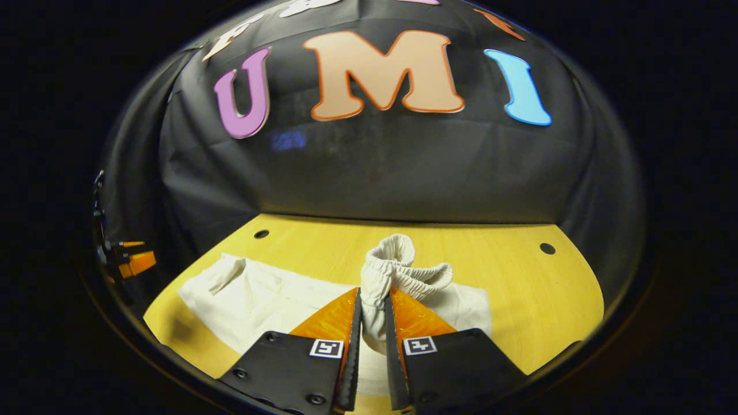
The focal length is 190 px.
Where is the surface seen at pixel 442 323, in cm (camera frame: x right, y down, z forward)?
(4.1, 7.1, 8.0)

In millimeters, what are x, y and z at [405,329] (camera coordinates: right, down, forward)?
(18, 70, 77)

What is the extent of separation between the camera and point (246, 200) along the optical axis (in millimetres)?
528

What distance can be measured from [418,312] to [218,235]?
821mm

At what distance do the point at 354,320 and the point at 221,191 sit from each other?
0.68 metres

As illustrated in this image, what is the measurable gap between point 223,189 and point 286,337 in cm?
66.3

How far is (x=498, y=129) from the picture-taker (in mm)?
295

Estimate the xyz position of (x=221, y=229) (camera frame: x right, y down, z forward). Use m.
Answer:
(-0.610, 0.082, 0.576)

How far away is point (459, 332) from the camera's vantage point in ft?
0.20

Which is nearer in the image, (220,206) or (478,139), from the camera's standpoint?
(478,139)

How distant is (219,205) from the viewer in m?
0.53

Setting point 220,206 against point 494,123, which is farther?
point 220,206

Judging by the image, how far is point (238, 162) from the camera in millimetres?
447

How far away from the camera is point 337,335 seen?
74mm

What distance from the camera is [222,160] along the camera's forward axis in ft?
1.43

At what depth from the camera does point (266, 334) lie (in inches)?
2.29

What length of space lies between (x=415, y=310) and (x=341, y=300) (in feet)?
0.17

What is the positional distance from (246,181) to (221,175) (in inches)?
4.60

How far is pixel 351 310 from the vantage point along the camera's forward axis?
0.10m
